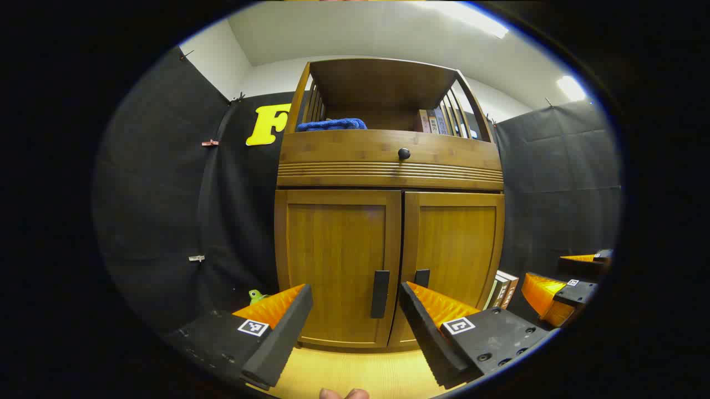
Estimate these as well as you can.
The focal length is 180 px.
Looking at this photo, is the spot at pixel (x=460, y=316) farther from the camera than the spot at pixel (x=214, y=245)? Answer yes or no.
no
Find the depth of the spot at pixel (x=393, y=177).
36.7 cm
Which is farther from the spot the photo was taken from, the spot at pixel (x=221, y=196) or the spot at pixel (x=469, y=167)?
the spot at pixel (x=221, y=196)
What depth would a depth sensor at the camera report for the spot at pixel (x=270, y=150)?
83.0 cm
Range to the spot at pixel (x=290, y=203)?
37.9 cm
Judging from the image, how far is the spot at pixel (x=270, y=150) from the spot at pixel (x=221, y=196)?
40.3 cm
